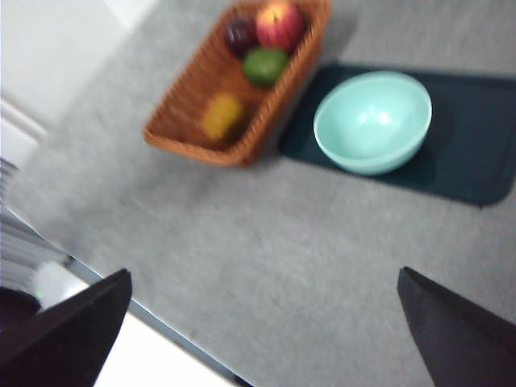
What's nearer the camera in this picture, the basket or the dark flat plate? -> the dark flat plate
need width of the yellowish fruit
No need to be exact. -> 6 cm
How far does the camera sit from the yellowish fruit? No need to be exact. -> 48 cm
